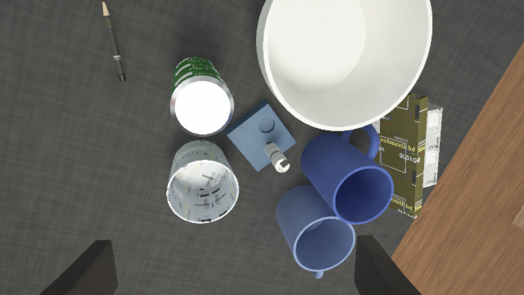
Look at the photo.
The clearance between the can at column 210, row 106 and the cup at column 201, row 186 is 46 mm.
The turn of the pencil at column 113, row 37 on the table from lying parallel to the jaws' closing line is 86°.
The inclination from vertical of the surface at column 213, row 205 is 4°.
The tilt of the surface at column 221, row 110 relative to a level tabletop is 0°.
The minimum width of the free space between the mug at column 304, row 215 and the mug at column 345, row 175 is 7 mm.
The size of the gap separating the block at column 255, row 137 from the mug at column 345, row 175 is 25 mm.
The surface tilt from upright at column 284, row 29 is 90°.
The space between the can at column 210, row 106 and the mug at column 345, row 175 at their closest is 147 mm.
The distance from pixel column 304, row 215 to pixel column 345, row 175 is 91 mm.
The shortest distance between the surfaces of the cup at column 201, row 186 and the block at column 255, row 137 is 18 mm.
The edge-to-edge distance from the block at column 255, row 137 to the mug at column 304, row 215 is 66 mm.
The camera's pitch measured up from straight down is 25°.
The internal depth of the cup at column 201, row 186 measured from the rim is 68 mm.
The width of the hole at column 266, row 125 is 22 mm.
